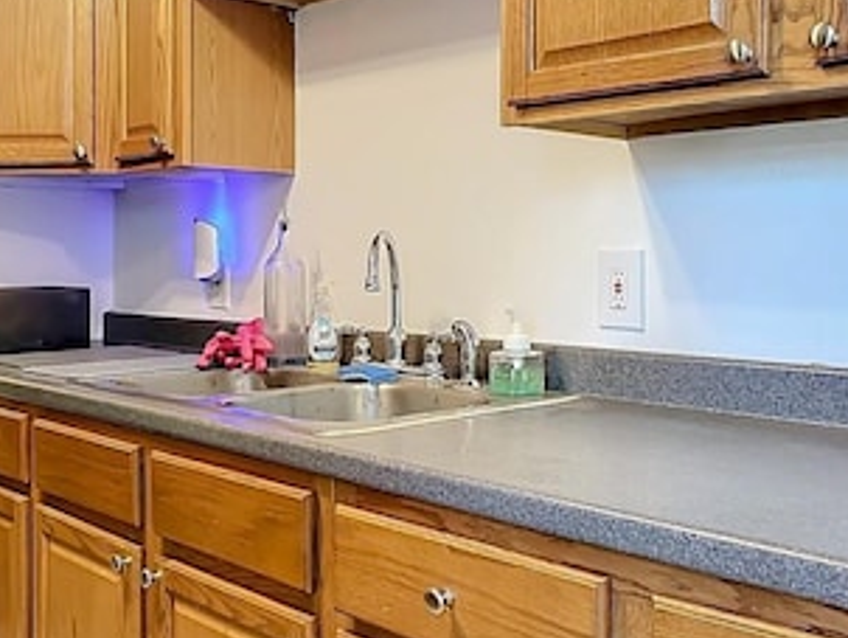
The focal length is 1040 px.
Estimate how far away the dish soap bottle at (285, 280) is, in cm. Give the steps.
Opposite edges: (284, 214), (284, 363)
True size ≈ 33.3 cm
Size in pixels = 363 − 214 = 149 px
Distance = focal length × true size ÷ size in pixels = 1040 × 33.3 ÷ 149 = 232.4 cm
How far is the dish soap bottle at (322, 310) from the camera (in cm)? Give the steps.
Opposite edges: (319, 268), (319, 364)
True size ≈ 20.2 cm
Size in pixels = 364 − 268 = 96 px
Distance = focal length × true size ÷ size in pixels = 1040 × 20.2 ÷ 96 = 218.8 cm
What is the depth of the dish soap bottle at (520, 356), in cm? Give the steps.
Opposite edges: (515, 315), (515, 398)
True size ≈ 14.1 cm
Size in pixels = 398 − 315 = 83 px
Distance = focal length × true size ÷ size in pixels = 1040 × 14.1 ÷ 83 = 176.7 cm
